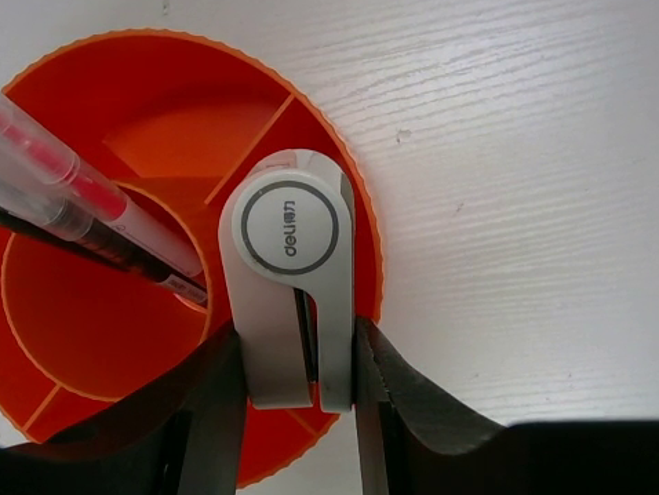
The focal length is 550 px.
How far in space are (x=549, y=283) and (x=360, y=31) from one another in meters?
0.140

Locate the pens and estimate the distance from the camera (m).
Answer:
[29, 179], 0.115 m

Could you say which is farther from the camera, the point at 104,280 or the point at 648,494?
the point at 104,280

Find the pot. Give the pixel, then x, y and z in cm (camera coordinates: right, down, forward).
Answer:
[84,55], at (-7.5, -5.9, 16.6)

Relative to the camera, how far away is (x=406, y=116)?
0.803 feet

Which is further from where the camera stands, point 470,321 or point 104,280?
point 470,321

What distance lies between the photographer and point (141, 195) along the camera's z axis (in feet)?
0.478

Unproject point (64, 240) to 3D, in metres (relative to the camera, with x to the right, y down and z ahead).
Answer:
(-0.071, -0.002, 0.143)

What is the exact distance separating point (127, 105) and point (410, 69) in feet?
0.395

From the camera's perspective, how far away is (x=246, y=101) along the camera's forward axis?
21.9cm

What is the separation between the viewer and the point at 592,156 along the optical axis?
236 mm

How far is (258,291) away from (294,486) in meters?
0.187

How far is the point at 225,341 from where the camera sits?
0.396ft

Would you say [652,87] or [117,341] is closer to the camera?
[117,341]

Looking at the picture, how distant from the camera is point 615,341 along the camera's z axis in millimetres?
244

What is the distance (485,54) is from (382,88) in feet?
0.152

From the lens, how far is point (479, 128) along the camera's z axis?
241mm

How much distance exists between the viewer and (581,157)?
0.236 m

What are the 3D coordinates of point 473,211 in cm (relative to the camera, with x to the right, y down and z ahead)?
(6.4, -1.6, 24.5)

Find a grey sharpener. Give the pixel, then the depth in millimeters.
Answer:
[288, 235], 113 millimeters
